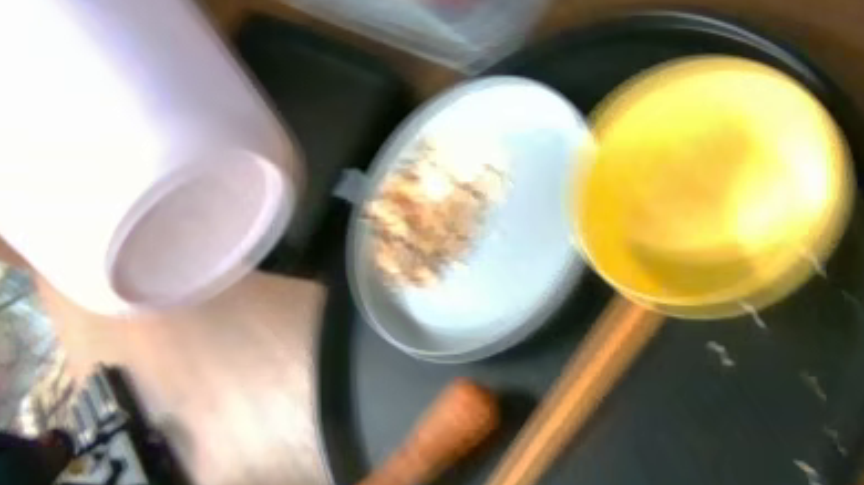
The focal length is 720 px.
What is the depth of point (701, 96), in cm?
35.1
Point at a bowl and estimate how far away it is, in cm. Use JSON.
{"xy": [712, 180], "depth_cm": 37.3}
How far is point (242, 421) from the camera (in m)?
0.569
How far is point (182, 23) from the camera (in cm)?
20.5
